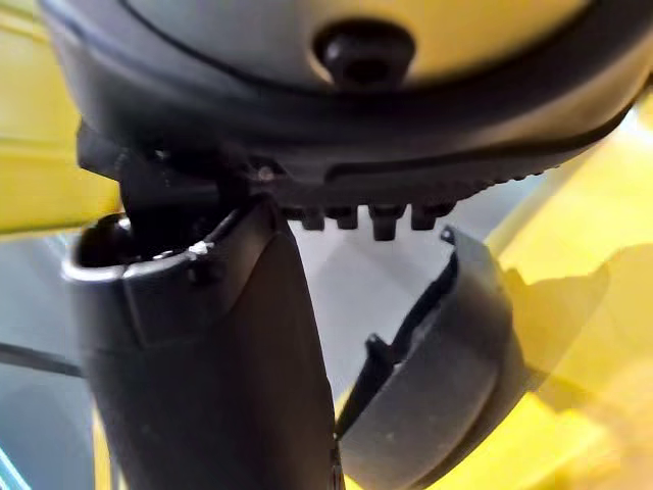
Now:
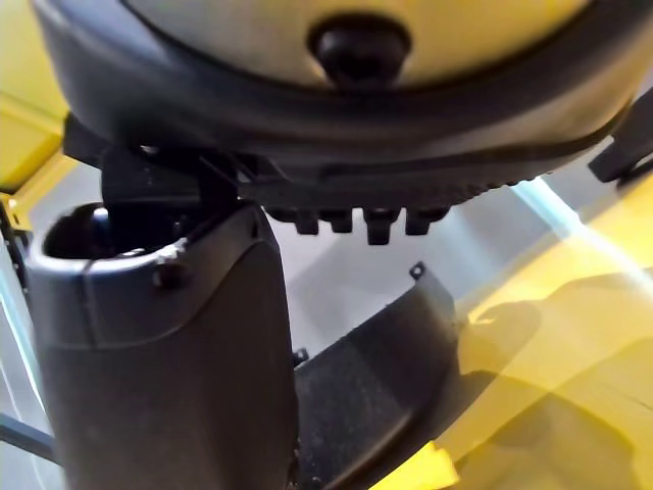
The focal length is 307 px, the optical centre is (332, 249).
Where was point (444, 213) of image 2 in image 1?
on the gripper
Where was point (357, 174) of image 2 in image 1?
on the gripper
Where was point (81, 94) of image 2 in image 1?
on the gripper
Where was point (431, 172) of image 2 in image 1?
on the gripper
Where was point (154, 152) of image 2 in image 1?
on the gripper
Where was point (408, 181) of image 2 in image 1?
on the gripper
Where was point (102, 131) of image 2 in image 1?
on the gripper
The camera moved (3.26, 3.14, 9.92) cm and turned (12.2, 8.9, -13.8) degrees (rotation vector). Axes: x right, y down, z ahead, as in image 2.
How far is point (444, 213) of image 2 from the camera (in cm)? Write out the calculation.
Match in image 1: it moves with the camera, so can't triangulate
Depth ≈ 9.4 cm
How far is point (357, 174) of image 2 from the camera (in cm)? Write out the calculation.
Match in image 1: it moves with the camera, so can't triangulate
Depth ≈ 6.6 cm
